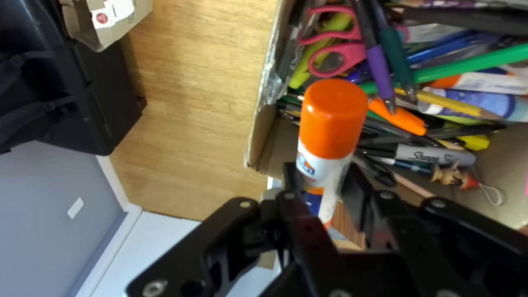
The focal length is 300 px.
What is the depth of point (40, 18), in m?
0.99
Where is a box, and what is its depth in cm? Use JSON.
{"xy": [100, 28], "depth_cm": 107.8}
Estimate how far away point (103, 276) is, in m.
2.29
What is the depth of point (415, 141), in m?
0.28
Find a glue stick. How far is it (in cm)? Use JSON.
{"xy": [334, 109], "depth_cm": 12.0}
